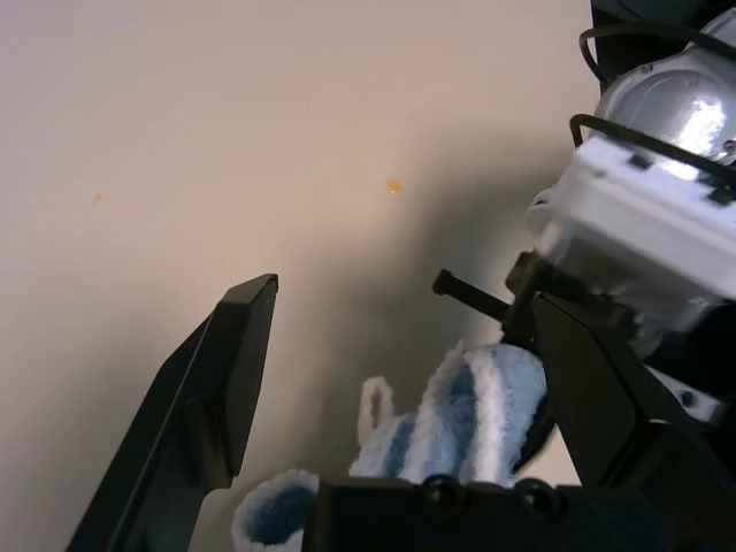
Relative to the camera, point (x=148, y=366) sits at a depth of 27 centimeters.
